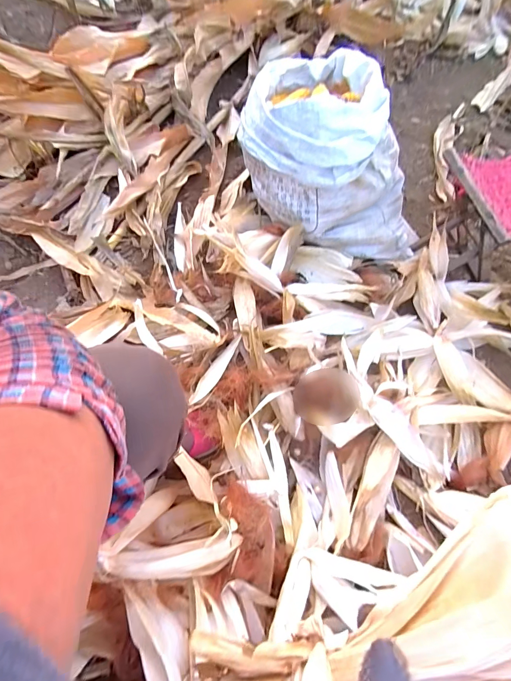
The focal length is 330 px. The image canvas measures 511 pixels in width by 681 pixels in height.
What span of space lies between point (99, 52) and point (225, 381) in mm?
1190

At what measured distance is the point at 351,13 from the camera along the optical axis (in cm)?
150.6

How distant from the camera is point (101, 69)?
42.35 inches

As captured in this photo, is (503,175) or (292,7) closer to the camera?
(503,175)

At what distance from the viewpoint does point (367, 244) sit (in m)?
0.88

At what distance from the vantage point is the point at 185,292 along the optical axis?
0.82 m

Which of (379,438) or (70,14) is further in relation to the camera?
(70,14)

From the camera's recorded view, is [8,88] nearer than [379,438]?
No

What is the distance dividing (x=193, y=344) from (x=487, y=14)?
2.58 meters

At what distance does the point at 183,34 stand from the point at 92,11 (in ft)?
1.70

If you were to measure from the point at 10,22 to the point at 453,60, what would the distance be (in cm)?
197.3

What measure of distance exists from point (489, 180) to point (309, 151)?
0.48 metres

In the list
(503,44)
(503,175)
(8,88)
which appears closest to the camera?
(503,175)

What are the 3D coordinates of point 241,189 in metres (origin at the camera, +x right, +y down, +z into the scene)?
(-0.043, -0.463, 1.008)

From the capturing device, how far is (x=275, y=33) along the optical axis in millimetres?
1402

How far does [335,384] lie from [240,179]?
692 mm

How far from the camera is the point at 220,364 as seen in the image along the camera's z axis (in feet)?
2.42

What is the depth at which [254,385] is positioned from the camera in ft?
2.36

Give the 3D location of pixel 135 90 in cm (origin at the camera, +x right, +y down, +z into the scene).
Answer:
(-36.4, -76.1, 100.1)

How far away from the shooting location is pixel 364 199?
2.510ft

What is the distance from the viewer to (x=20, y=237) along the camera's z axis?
2.765 ft

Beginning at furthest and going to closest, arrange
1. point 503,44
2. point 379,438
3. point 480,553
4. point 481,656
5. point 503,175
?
point 503,44 > point 503,175 > point 379,438 > point 480,553 > point 481,656

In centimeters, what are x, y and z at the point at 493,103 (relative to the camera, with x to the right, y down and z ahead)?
(107.4, -106.8, 148.4)
